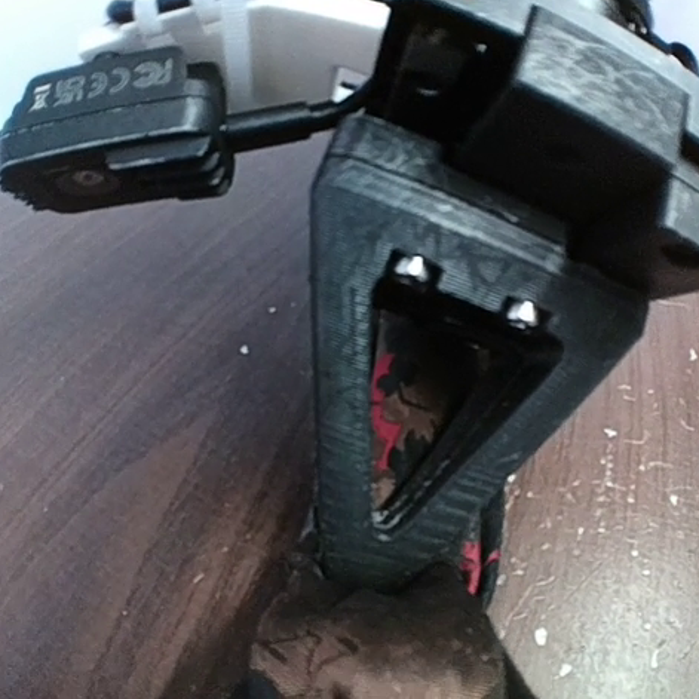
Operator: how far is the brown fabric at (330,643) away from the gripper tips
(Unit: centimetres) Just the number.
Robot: 2.5
